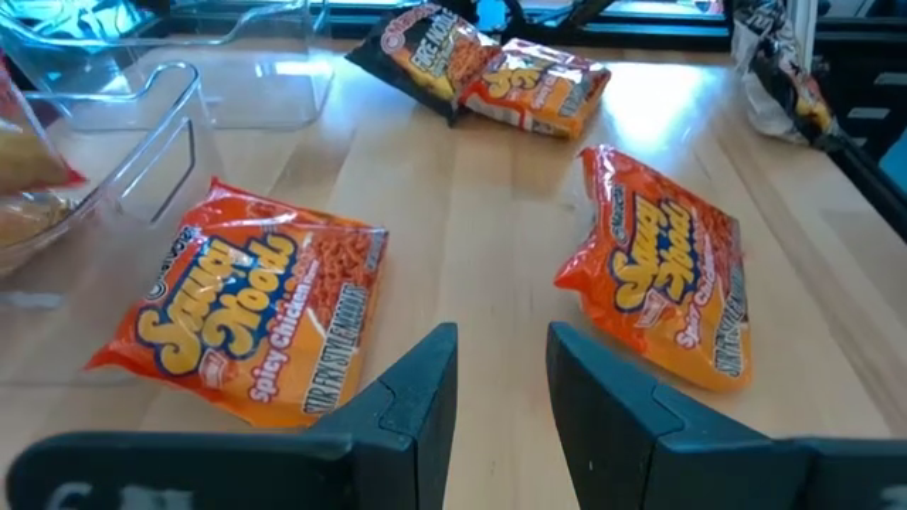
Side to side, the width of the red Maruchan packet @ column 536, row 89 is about 10.7 cm.
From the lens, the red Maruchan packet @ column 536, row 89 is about 39.9 cm away.
